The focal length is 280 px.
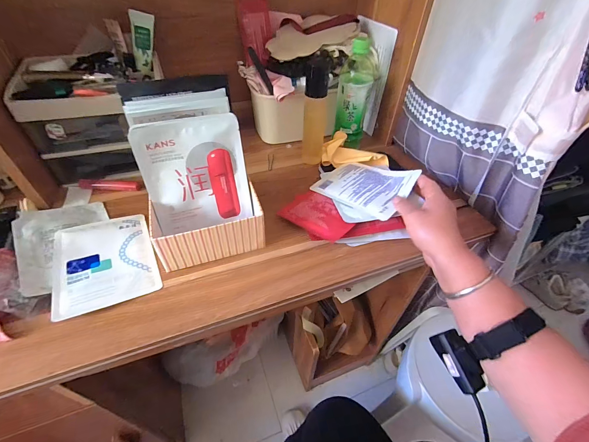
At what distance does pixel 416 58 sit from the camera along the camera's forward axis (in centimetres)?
51.2

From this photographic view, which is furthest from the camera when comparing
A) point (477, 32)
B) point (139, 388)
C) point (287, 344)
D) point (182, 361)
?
point (287, 344)

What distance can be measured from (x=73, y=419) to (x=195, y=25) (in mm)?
876

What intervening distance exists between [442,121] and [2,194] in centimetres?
76.7

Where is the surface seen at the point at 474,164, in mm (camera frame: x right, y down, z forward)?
(292, -92, 455)

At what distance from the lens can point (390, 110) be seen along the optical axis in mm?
589

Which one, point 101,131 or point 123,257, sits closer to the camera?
point 123,257

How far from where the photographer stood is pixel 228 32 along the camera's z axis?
0.57 metres

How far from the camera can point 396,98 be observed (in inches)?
22.36

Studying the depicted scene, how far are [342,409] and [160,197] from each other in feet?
1.64

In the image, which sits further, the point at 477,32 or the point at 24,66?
the point at 24,66

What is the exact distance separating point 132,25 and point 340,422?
0.80 m

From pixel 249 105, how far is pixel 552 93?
1.745ft

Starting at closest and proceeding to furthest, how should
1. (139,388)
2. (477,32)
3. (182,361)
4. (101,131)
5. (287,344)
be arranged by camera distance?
(477,32), (101,131), (139,388), (182,361), (287,344)

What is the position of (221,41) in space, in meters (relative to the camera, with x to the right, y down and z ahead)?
(-0.149, -0.367, 0.573)

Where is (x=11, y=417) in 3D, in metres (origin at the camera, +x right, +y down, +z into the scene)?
(-0.358, 0.250, 0.355)

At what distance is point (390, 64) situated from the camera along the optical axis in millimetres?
561

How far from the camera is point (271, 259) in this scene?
16.04 inches

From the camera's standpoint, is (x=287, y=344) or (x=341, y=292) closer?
(x=341, y=292)

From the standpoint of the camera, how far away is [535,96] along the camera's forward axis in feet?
1.20

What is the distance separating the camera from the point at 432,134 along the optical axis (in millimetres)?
499

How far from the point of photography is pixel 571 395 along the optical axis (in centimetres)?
25.4

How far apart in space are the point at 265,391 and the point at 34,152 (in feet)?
2.88
